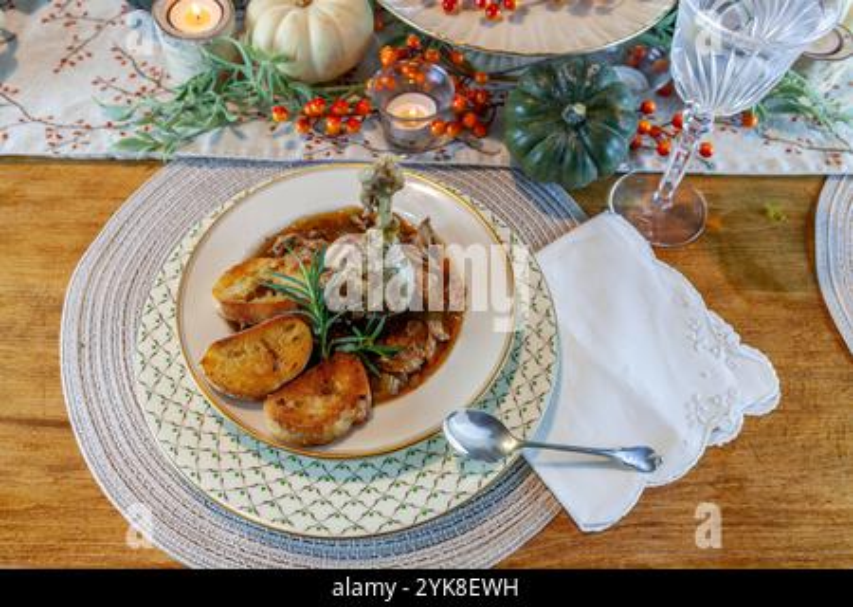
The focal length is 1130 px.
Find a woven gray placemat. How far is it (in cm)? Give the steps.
Location: (156, 477)
Edges: (65, 321), (558, 507)
Apparent size = √((558 - 65)² + (507 - 321)²) = 527 px
Actual size ≈ 36.0 cm
Distance from the camera = focal length · actual size / apparent size = 1130 · 36.0 / 527 = 77.2 cm
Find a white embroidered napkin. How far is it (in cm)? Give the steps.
Location: (635, 372)
Edges: (624, 220), (635, 501)
Apparent size = √((635 - 624)² + (501 - 220)²) = 281 px
Actual size ≈ 19.8 cm
Distance from the camera = focal length · actual size / apparent size = 1130 · 19.8 / 281 = 79.6 cm
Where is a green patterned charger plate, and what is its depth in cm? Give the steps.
Location: (332, 480)
Edges: (150, 427), (541, 416)
Apparent size = √((541 - 150)² + (427 - 416)²) = 391 px
Actual size ≈ 25.2 cm
Distance from the camera = focal length · actual size / apparent size = 1130 · 25.2 / 391 = 72.8 cm
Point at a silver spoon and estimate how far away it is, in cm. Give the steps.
Location: (503, 442)
Edges: (444, 429), (660, 463)
Apparent size = √((660 - 444)² + (463 - 429)²) = 219 px
Actual size ≈ 14.2 cm
Distance from the camera = focal length · actual size / apparent size = 1130 · 14.2 / 219 = 73.3 cm
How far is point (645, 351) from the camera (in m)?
0.802
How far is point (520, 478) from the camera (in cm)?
75.0
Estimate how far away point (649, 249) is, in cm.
84.9
